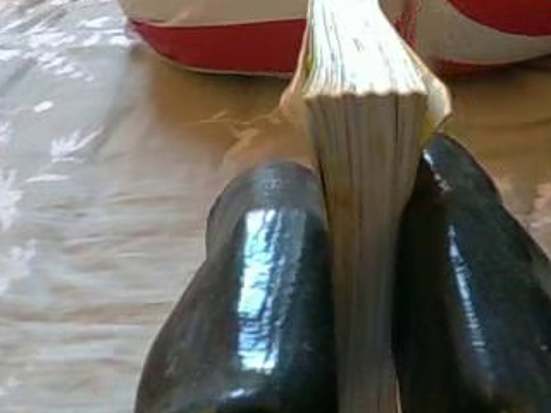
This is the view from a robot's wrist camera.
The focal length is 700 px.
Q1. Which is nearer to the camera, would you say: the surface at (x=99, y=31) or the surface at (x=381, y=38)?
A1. surface at (x=381, y=38)

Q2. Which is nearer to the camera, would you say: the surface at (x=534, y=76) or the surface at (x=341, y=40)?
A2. surface at (x=341, y=40)

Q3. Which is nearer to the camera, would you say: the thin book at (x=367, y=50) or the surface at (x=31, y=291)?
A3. thin book at (x=367, y=50)

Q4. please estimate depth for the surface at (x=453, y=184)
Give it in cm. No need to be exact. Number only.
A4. 7

